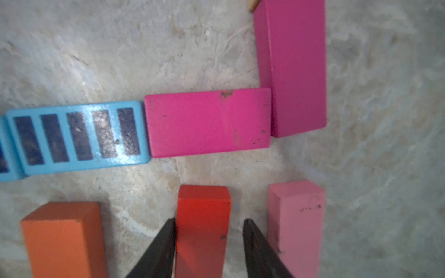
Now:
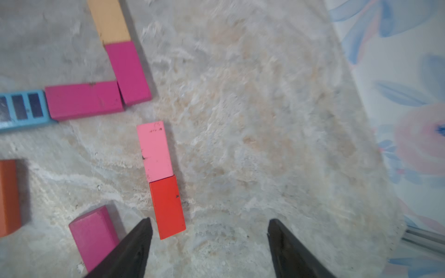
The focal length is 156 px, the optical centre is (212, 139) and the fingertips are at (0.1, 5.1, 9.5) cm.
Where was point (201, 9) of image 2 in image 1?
out of view
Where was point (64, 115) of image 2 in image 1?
[172, 153]
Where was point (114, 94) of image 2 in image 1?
[261, 120]
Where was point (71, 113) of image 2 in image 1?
[184, 151]
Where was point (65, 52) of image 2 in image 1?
[175, 13]
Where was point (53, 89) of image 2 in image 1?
[159, 102]
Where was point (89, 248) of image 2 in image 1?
out of view
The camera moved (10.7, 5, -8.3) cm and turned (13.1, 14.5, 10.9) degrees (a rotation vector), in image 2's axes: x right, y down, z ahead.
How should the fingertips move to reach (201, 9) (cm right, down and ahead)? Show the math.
Same point in image 1: out of view, so can't triangulate
Estimated depth ≈ 22.0 cm
Right of the camera ≈ -1.6 cm
Down from the camera ≈ -17.1 cm
From the fingertips = (right, down, depth) - fingertips = (-1.6, -17.1, 22.0) - (0.1, 5.1, 9.5) = (-1.7, -22.2, 12.5) cm
Between the fingers? no
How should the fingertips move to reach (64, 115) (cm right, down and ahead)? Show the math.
Same point in image 1: (172, 153)
Lens distortion: small
Without the rotation = (172, 153) rotated by (-13.1, -14.5, -10.9) degrees = (130, 207)
Shift in y = 207 - 115 = 92 px
Pixels from centre = 207 - 139 = 68 px
Depth = (focal length * move down - pixels from centre * move ahead) / shift = (156 * 5 - 68 * (-8.3)) / 92 = (780 - (-564.4)) / 92 = 1344.4 / 92 = 14.6 cm
Right of the camera ≈ -13.9 cm
Down from the camera ≈ -2.1 cm
From the fingertips = (right, down, depth) - fingertips = (-13.9, -2.1, 14.6) - (0.1, 5.1, 9.5) = (-14.0, -7.2, 5.1) cm
Between the fingers? no
